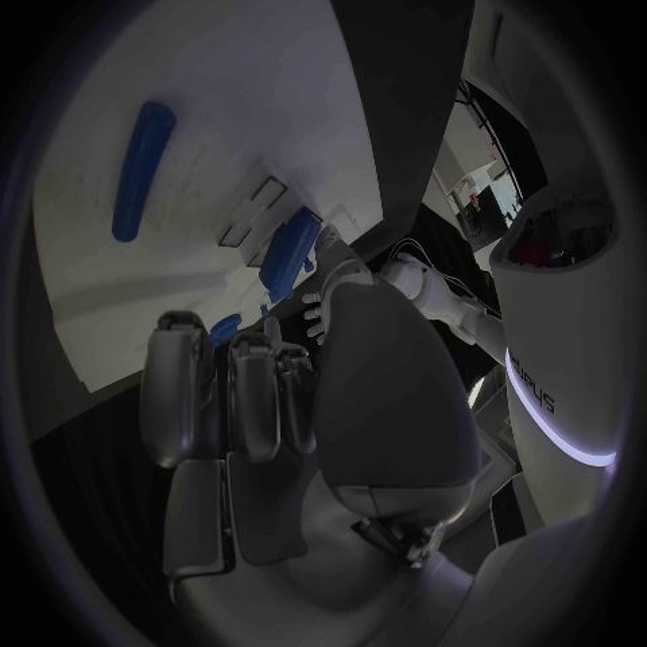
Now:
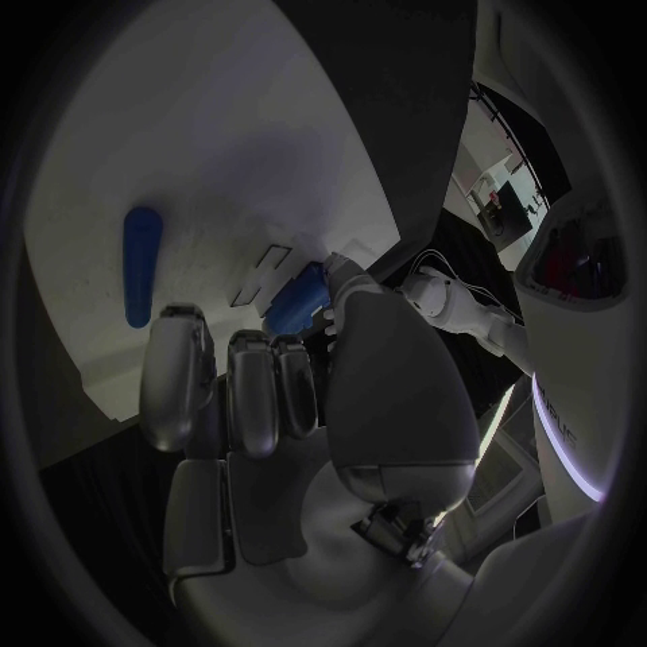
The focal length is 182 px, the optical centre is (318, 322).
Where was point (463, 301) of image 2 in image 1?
[438, 289]
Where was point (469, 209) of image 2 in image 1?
[449, 208]
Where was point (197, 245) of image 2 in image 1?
[197, 164]
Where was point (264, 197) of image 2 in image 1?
[270, 130]
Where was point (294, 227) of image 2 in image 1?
[290, 171]
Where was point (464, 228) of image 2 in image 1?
[442, 225]
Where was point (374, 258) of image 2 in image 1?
[357, 232]
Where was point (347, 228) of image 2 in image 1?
[336, 189]
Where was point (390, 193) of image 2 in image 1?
[379, 163]
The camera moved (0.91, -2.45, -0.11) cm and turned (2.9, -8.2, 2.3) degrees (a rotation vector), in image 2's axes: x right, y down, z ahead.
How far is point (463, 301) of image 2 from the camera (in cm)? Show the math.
Match in image 1: (438, 289)
Lens distortion: too large to triangulate
Estimated depth ≈ 39.8 cm
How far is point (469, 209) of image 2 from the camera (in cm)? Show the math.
Match in image 1: (449, 208)
Lens distortion: too large to triangulate
Estimated depth ≈ 100.8 cm
